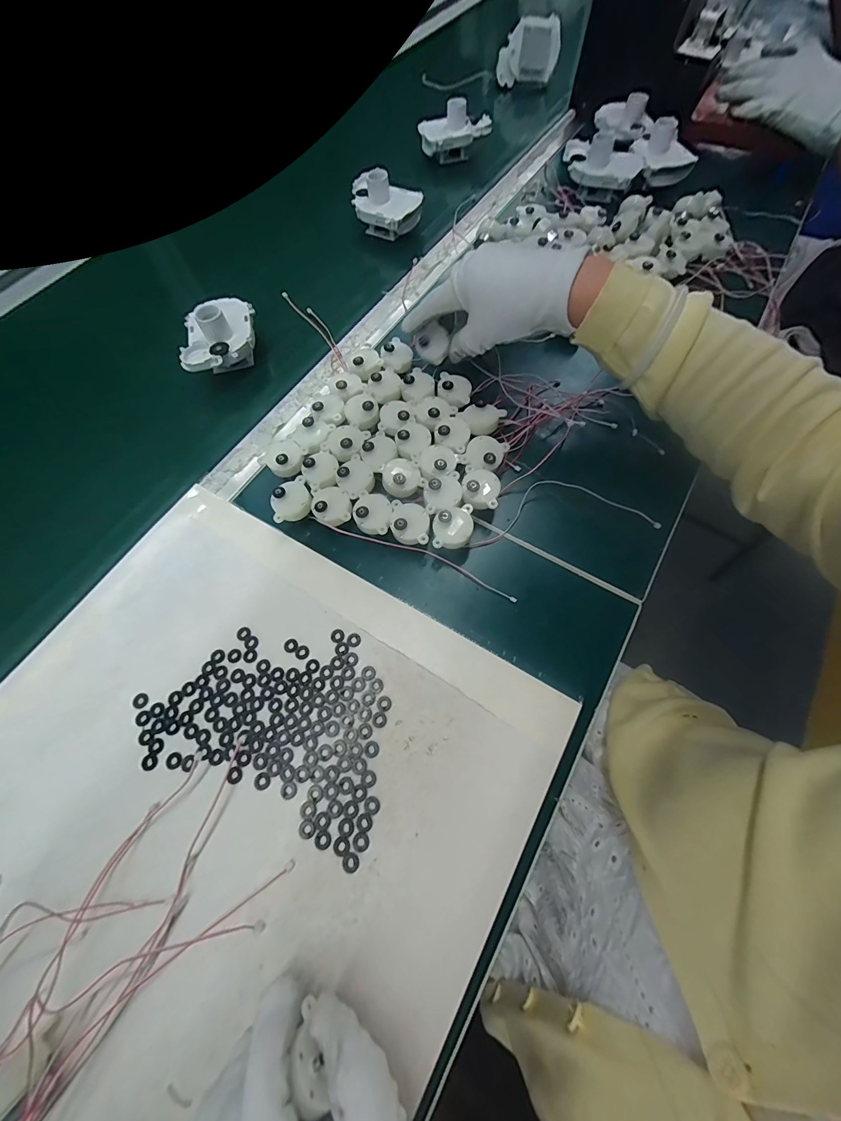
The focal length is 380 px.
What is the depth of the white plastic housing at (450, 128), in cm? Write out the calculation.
Endpoints: (486, 114), (440, 164)
Actual span ≈ 9.9 cm
Span in pixels = √((486 − 440)² + (164 − 114)²) = 68 px
Depth = focal length × actual span / span in pixels = 380 × 9.9 / 68 = 55.3 cm
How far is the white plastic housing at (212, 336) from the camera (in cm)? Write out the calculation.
Endpoints: (217, 298), (217, 374)
Actual span ≈ 7.9 cm
Span in pixels = 374 − 298 = 76 px
Depth = focal length × actual span / span in pixels = 380 × 7.9 / 76 = 39.5 cm
